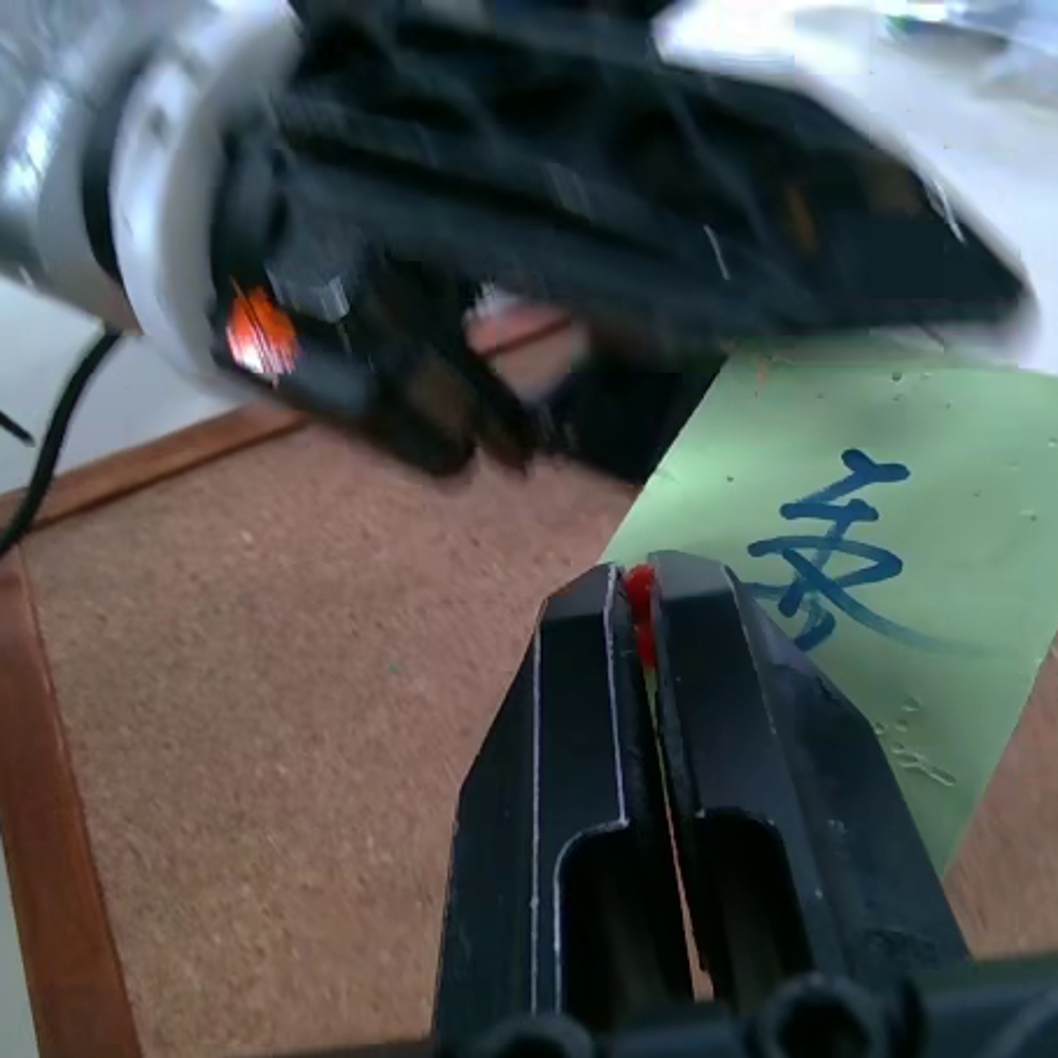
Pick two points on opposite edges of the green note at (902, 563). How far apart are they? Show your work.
Actual size ≈ 4.8 cm
Endpoints: (670, 454), (1052, 633)
Apparent size = sqrt((1052 - 670)^2 + (633 - 454)^2) = 422 px
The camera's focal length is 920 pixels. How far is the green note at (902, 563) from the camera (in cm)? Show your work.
Depth = focal length * actual size / apparent size = 920 * 4.8 / 422 = 10.5 cm
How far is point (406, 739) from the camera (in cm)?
23.3
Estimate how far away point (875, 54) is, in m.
0.475
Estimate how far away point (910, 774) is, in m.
0.094
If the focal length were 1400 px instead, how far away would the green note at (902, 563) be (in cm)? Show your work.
Depth = focal length * actual size / apparent size = 1400 * 4.8 / 422 = 15.9 cm
